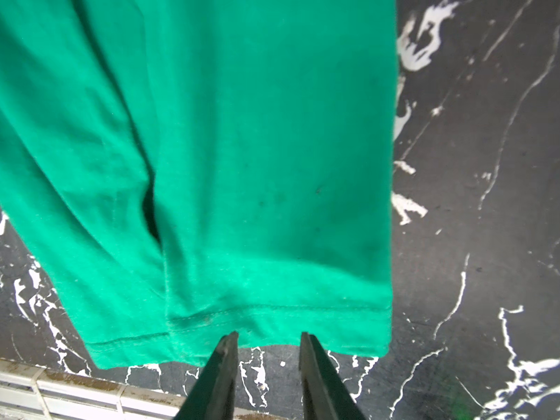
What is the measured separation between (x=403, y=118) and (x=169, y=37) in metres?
0.104

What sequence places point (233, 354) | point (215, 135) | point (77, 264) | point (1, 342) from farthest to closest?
point (1, 342)
point (77, 264)
point (215, 135)
point (233, 354)

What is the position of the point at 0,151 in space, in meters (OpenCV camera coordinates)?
(-0.135, -0.027, 0.107)

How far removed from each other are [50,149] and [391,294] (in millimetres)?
186

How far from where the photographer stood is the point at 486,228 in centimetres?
12.2

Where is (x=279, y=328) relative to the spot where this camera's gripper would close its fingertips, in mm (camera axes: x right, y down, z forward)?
(3, 17, 51)

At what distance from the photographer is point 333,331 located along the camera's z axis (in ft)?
0.473

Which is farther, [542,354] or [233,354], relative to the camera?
[542,354]

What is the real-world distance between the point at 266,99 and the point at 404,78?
60 millimetres

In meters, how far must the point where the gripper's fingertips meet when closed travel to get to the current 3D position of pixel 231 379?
0.019

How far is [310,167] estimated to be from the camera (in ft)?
0.373

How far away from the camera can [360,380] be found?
16.1 centimetres

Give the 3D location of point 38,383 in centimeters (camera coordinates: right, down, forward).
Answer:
(-21.4, 14.3, 19.6)

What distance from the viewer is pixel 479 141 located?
0.361ft

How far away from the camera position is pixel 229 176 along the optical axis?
112 millimetres

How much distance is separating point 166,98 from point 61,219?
0.284 ft

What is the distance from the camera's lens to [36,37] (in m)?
0.094

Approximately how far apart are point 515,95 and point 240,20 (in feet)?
0.384

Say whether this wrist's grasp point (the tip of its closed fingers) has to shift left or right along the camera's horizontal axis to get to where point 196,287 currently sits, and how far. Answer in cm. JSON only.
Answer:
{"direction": "left", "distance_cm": 4.3}

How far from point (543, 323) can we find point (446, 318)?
0.166ft

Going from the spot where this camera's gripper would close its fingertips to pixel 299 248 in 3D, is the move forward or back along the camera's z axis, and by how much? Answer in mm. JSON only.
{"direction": "forward", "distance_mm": 31}

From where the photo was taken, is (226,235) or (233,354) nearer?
(233,354)

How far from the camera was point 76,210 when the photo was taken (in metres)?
0.114

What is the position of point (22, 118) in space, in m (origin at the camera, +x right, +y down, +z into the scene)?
(-0.116, -0.038, 0.101)

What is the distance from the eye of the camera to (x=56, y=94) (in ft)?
0.330

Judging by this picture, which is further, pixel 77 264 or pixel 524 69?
pixel 77 264

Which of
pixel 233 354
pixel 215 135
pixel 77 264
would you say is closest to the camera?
pixel 233 354
